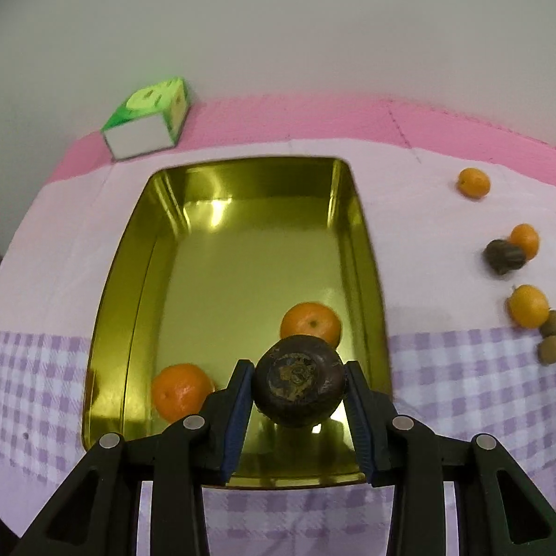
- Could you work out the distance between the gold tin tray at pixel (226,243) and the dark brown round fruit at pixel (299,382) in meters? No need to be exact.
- 0.16 m
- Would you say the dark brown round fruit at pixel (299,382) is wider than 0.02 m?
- yep
